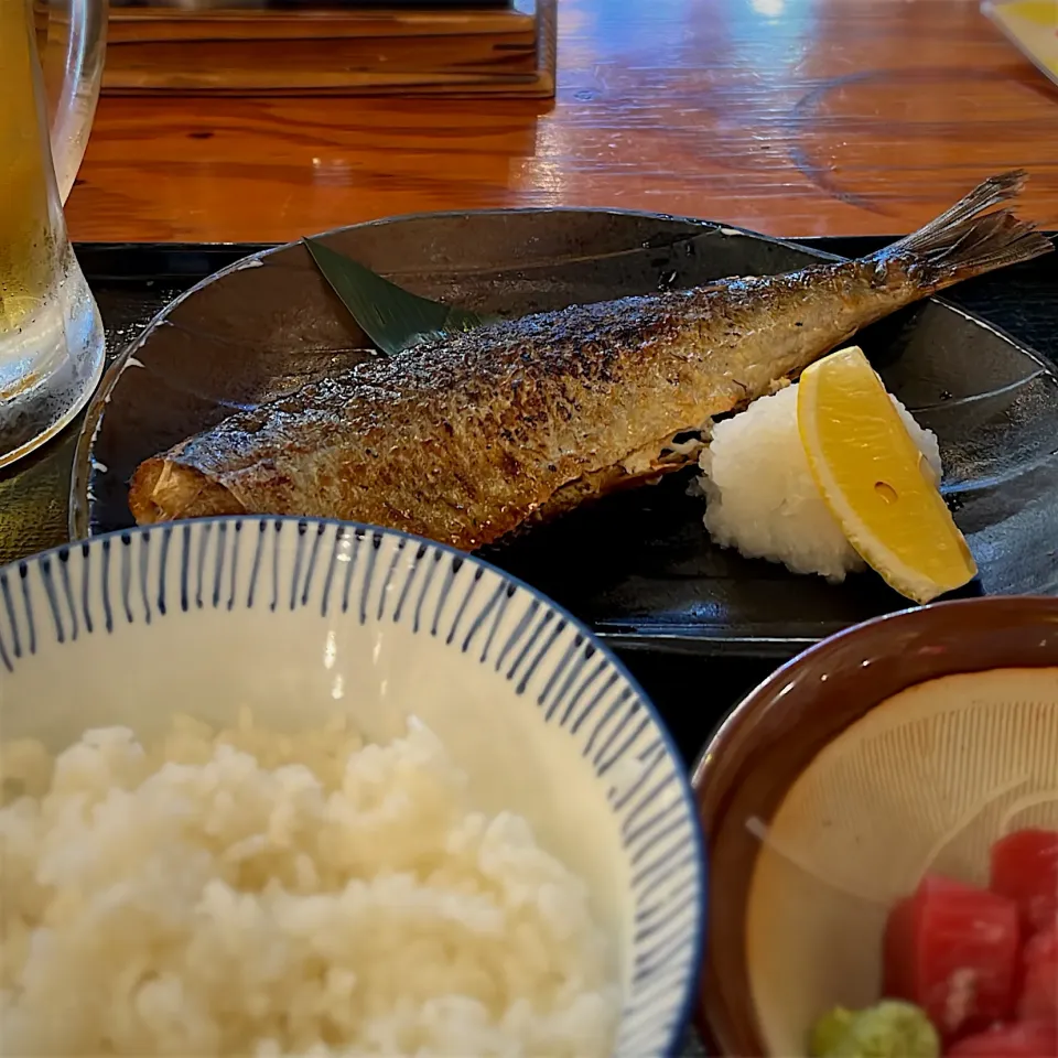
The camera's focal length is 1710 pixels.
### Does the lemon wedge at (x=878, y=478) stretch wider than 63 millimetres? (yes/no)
No.

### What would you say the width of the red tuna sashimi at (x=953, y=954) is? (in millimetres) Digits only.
24

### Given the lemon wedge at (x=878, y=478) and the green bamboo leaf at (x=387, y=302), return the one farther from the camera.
green bamboo leaf

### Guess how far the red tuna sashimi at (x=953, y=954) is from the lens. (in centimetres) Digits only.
29.0

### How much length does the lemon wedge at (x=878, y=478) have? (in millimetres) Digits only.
62

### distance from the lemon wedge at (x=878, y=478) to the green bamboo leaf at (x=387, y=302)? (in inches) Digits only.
5.8

